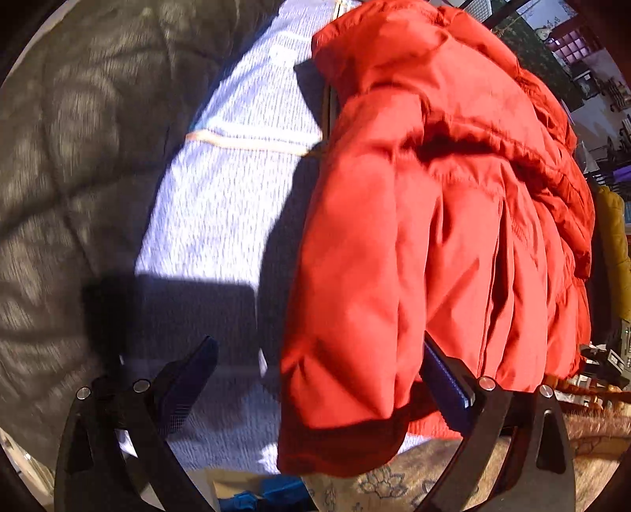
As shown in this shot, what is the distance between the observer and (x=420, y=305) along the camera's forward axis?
9.6cm

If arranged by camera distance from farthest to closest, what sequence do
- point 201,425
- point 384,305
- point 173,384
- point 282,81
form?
point 282,81 > point 201,425 > point 384,305 > point 173,384

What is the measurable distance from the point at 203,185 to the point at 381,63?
0.517 ft

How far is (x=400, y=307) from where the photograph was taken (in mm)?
92

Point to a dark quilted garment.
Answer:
(67,189)

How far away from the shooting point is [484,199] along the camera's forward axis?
15.0 cm

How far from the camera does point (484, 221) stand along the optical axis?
142mm

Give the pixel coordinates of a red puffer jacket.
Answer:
(434, 205)

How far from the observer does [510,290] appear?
144mm

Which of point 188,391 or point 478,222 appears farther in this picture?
point 478,222

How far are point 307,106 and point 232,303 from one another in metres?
0.19

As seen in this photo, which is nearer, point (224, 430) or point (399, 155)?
point (399, 155)

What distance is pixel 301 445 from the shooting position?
0.09m

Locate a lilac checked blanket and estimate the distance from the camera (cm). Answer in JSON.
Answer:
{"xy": [221, 205], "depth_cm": 16.3}

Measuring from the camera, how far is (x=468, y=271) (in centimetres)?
13.0

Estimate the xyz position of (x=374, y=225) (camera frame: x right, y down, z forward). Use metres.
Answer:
(0.024, -0.015, 0.091)

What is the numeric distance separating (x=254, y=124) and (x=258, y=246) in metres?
0.11

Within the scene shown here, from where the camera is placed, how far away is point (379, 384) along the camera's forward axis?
0.08m

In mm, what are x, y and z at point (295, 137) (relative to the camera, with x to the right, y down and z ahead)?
(-16, -110, 189)

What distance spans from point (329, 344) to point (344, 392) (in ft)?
0.07
